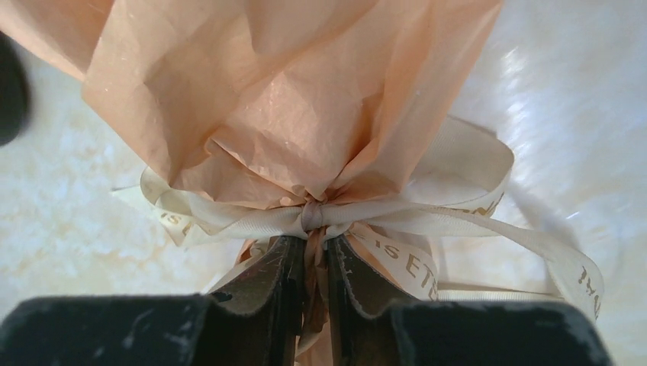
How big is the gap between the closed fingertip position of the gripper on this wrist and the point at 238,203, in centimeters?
3.7

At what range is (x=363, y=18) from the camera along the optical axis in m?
0.127

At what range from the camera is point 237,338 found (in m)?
0.044

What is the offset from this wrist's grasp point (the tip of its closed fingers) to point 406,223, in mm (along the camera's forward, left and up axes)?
(10, -44, 2)

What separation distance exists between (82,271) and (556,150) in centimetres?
35.1

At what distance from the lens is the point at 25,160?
246mm

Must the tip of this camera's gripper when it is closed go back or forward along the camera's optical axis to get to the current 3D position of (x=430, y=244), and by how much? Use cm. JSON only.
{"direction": "forward", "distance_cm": 2.4}

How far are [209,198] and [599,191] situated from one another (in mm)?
165

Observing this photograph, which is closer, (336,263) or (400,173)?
(336,263)

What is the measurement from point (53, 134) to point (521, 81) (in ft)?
0.932

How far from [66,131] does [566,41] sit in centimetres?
28.4

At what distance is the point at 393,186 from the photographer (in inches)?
5.15

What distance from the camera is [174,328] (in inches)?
1.23

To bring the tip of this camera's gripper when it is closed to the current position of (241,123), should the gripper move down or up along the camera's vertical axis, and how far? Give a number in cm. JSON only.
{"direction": "up", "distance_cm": 4.4}

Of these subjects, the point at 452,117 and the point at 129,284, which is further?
the point at 129,284

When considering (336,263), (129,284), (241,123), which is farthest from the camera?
(129,284)

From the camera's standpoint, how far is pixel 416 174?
6.33 inches

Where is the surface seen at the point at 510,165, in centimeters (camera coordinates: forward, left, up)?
(14.3, -8.2, 0.8)

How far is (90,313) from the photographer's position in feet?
0.105

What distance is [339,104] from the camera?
0.123 meters

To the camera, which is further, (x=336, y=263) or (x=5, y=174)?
(x=5, y=174)

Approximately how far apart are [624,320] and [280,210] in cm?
17.5

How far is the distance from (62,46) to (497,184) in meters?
0.177

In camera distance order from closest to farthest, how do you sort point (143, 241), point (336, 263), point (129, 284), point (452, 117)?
point (336, 263)
point (452, 117)
point (143, 241)
point (129, 284)

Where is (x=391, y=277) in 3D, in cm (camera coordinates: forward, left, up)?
(13.5, -2.8, -3.8)

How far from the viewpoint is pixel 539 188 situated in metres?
0.147

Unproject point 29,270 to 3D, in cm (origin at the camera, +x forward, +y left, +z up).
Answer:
(30.6, 27.7, -8.0)
